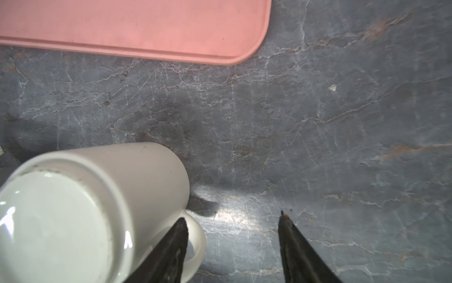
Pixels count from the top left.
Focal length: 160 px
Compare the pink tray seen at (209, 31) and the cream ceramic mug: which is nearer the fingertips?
the cream ceramic mug
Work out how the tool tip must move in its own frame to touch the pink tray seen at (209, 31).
left 0.019 m, up 0.102 m and forward 0.110 m
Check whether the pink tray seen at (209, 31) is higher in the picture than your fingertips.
yes
